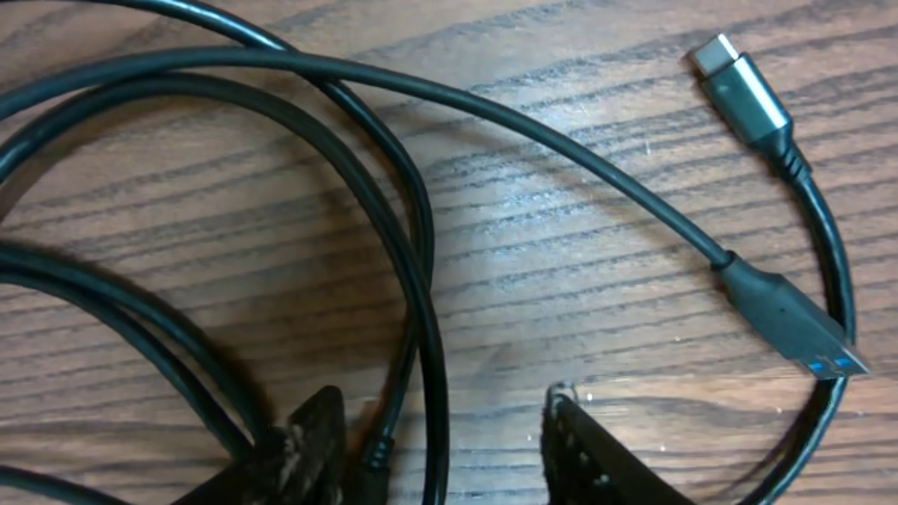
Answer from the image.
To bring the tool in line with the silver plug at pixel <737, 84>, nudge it right.
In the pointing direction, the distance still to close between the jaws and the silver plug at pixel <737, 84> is 2.0 in.
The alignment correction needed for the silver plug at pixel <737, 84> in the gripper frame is 2.9 in to the right and 2.4 in up.
